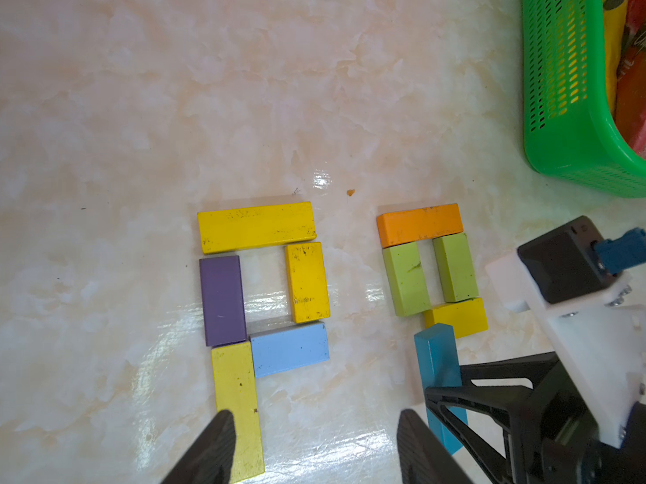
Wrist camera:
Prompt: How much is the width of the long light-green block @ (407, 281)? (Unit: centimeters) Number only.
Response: 3.3

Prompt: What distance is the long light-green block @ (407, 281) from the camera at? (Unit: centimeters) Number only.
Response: 26.6

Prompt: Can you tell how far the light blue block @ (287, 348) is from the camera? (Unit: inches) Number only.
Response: 8.9

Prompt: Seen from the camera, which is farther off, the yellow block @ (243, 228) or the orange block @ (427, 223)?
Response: orange block

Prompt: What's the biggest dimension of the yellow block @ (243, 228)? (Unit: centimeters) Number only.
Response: 8.8

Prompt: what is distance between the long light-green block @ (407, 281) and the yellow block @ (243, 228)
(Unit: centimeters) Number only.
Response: 14.9

